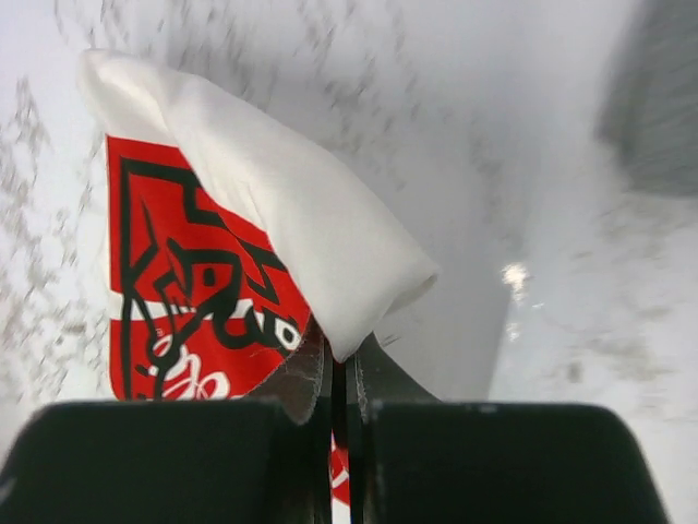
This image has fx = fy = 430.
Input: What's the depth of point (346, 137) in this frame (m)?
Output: Close to 0.237 m.
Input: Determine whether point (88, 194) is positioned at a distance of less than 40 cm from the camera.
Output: Yes.
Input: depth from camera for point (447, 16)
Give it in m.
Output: Estimated at 0.210 m.
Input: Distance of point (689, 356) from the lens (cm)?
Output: It's about 20.6 cm away.
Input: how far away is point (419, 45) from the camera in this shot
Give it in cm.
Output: The depth is 21.7 cm.
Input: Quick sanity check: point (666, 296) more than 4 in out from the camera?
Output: Yes.
